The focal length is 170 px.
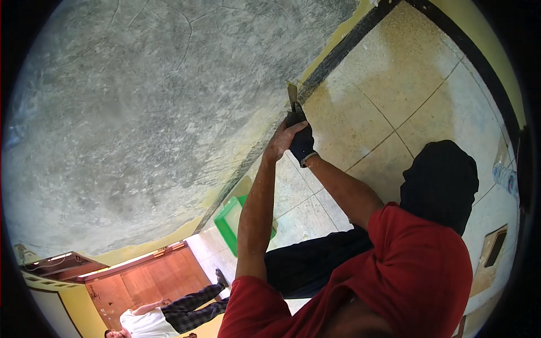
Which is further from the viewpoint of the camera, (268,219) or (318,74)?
(318,74)

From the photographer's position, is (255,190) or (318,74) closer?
(255,190)

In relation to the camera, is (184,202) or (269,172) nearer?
(269,172)

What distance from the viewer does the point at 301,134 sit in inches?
16.78

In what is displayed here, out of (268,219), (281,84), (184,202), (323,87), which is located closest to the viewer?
(268,219)

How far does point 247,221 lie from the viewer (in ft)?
1.138

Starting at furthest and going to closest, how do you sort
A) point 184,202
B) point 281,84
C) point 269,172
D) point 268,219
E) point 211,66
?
1. point 184,202
2. point 281,84
3. point 269,172
4. point 268,219
5. point 211,66

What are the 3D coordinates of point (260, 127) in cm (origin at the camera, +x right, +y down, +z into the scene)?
(-2.3, -15.0, 61.4)

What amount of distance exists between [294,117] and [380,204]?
30.5 cm

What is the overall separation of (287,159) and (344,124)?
0.280 metres

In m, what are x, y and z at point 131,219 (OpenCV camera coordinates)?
(-0.608, 0.224, 0.572)

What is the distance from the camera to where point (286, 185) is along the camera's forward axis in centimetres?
76.2

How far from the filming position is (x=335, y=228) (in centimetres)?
63.4

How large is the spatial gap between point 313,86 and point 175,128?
1.521 feet

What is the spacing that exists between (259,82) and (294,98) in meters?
0.118

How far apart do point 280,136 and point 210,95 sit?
193 mm

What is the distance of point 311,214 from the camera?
69.9cm

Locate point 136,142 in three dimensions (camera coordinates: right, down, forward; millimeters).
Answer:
(-301, -63, 312)

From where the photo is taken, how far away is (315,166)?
1.349 feet

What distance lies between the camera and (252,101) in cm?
45.2

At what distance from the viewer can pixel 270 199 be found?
15.59 inches

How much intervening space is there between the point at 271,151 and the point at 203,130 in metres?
0.195

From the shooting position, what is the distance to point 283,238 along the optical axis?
0.829 m
